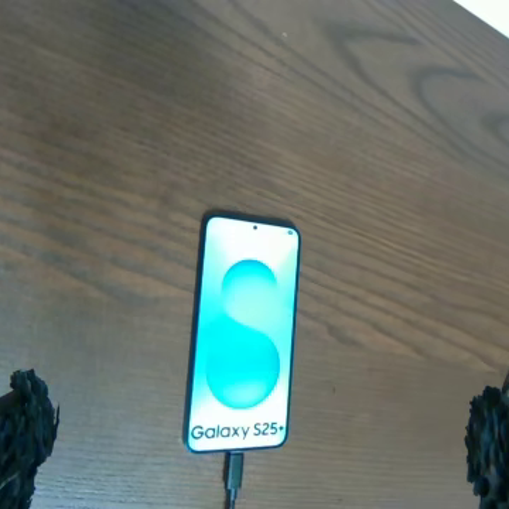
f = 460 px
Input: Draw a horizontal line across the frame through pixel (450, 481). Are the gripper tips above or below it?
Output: The gripper tips appear above pixel (450, 481) in the frame.
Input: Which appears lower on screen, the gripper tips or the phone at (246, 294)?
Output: The gripper tips are lower in the 2D image.
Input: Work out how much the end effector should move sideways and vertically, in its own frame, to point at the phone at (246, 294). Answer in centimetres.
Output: It's 1.0 cm left and 9.2 cm down in the gripper's frame.
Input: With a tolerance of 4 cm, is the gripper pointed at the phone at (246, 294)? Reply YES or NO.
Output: NO
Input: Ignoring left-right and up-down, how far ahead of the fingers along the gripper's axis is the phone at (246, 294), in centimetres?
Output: 20.3 cm from the fingertips.
